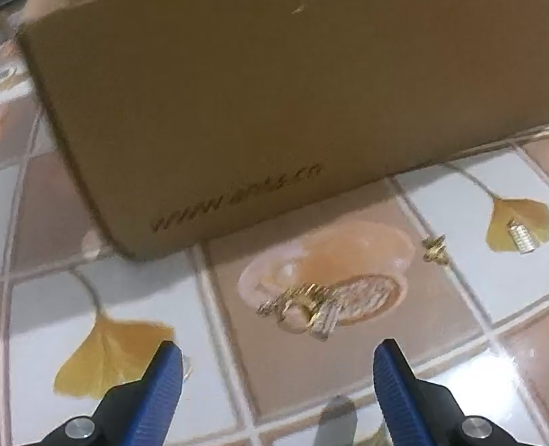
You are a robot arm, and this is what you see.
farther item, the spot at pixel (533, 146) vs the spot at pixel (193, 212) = The spot at pixel (533, 146)
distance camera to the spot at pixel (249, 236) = 18.1 centimeters
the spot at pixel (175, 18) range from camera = 10.4 centimeters
